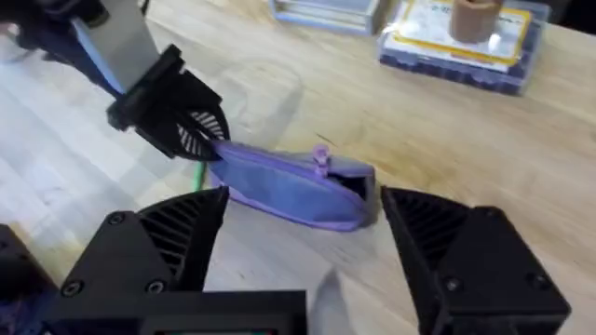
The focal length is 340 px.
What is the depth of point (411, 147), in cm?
44.9
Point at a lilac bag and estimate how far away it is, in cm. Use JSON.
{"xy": [309, 187], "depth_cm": 36.2}
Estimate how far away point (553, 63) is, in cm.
45.7
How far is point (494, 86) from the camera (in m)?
0.450
